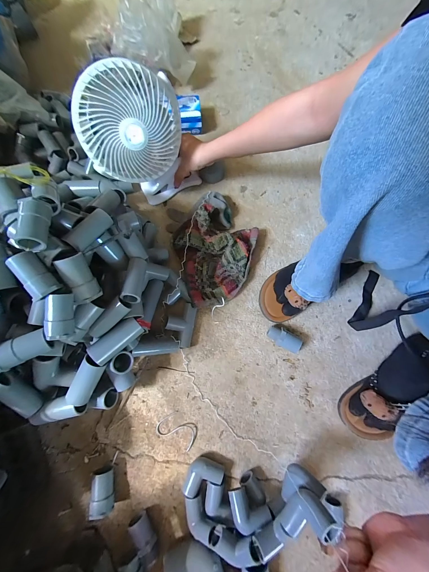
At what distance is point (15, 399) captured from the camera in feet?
1.042

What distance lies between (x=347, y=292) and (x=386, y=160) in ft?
1.430

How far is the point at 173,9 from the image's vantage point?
2.107 feet

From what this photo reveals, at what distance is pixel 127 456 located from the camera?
412mm

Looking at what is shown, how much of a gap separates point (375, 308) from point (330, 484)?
0.342m

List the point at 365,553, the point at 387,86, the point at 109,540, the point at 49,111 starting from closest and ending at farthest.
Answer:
the point at 387,86 < the point at 365,553 < the point at 109,540 < the point at 49,111

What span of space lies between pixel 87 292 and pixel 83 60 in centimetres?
80.0

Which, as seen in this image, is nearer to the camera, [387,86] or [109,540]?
[387,86]

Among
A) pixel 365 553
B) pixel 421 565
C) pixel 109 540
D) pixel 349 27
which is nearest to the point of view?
pixel 421 565

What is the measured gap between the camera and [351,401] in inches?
16.34

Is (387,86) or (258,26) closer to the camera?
(387,86)

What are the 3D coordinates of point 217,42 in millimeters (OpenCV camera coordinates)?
(9, -759, 708)

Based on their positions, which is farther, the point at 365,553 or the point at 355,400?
the point at 355,400

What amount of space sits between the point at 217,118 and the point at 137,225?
1.477ft

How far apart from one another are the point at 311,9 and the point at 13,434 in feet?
4.717

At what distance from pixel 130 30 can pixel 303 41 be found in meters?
0.566

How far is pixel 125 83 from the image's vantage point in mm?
346

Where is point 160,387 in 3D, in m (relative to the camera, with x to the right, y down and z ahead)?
(-0.105, 0.198, 0.441)

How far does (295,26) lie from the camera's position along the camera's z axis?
29.85 inches

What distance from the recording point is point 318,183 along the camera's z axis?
1.855ft

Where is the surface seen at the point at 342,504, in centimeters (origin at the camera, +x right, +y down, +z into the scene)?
(22.3, 38.0, 39.4)

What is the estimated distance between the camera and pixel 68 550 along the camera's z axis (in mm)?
365

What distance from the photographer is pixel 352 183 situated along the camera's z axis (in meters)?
0.148
